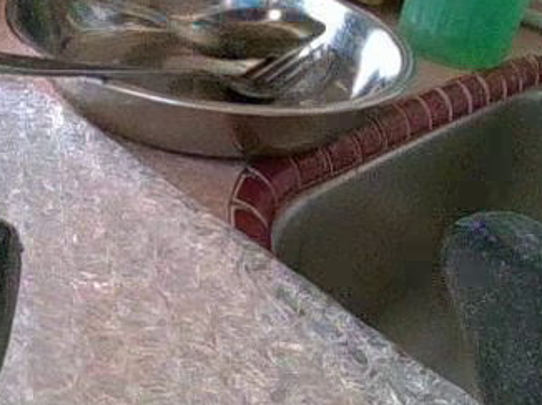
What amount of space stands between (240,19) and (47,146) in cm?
16.0

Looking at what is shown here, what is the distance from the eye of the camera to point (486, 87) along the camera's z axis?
0.364 metres

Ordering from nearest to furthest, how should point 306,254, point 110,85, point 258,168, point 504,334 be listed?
point 504,334 < point 110,85 < point 258,168 < point 306,254

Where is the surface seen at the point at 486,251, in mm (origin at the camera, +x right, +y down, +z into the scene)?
(29, 7, 94)

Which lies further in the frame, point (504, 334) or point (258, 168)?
point (258, 168)

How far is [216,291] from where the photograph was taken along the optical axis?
0.158m

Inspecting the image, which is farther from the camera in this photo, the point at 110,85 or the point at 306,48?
the point at 306,48

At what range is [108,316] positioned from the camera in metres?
0.144

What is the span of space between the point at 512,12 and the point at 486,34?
0.054 ft

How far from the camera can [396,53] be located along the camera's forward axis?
279mm

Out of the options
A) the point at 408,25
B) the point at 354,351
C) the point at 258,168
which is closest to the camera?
the point at 354,351

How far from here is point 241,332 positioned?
0.484ft

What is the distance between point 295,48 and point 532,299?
24.5 cm

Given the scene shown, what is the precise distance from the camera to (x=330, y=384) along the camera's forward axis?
0.140 meters

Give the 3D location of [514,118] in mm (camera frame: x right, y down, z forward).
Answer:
(134, -47, 391)

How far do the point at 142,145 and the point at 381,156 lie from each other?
4.35 inches

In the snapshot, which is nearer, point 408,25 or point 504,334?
point 504,334

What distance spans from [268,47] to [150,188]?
0.149 m

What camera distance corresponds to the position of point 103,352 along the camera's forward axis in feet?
0.444

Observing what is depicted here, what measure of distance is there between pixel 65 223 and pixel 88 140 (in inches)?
1.78

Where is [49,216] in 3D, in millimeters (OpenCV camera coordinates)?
(-59, 4, 171)

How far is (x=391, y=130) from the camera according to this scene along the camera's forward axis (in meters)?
0.303

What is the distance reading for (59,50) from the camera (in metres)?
0.272
